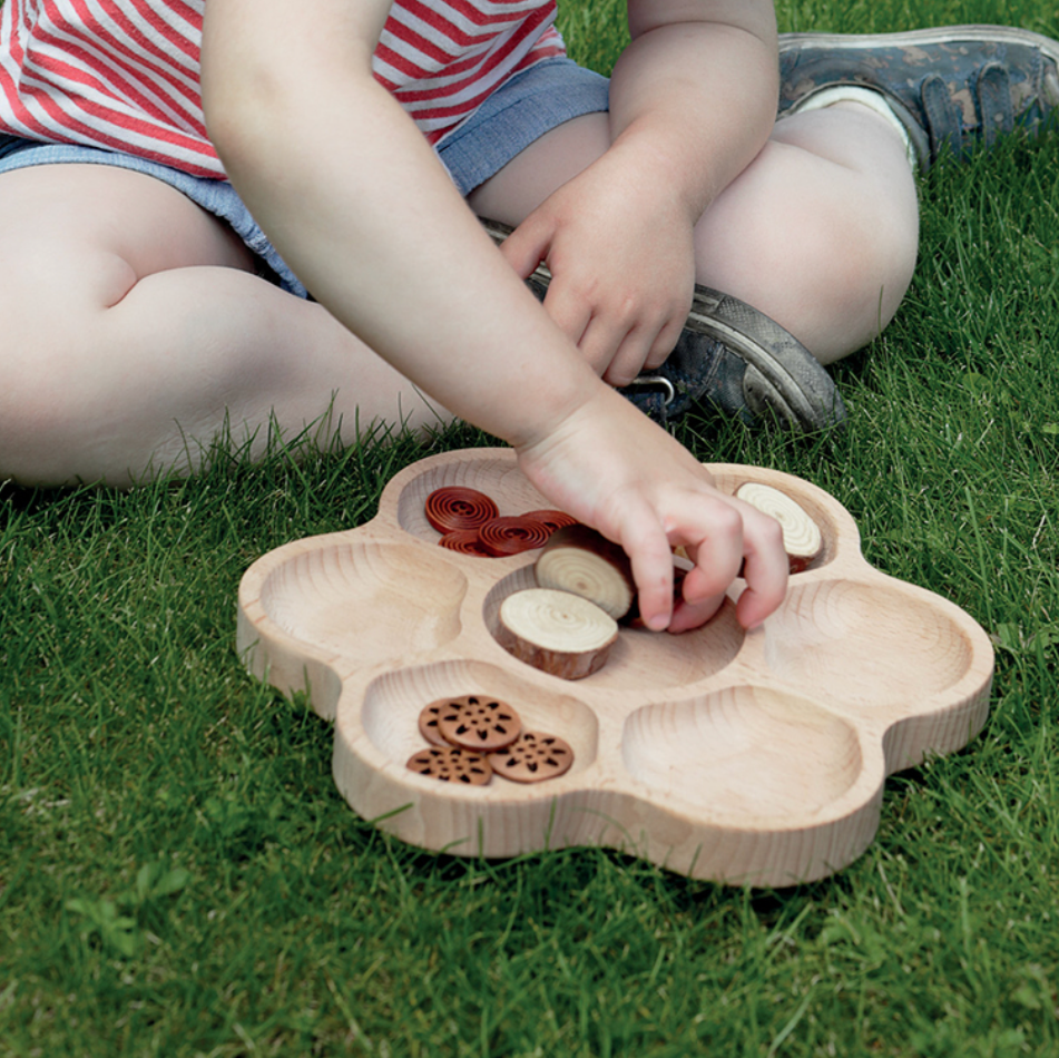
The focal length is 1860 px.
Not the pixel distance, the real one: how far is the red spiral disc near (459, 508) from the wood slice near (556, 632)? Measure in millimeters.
roughly 114 mm
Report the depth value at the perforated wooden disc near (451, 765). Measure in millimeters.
roughly 677 mm
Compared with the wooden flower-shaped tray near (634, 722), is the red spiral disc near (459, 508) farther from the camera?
yes
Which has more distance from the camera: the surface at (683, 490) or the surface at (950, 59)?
the surface at (950, 59)
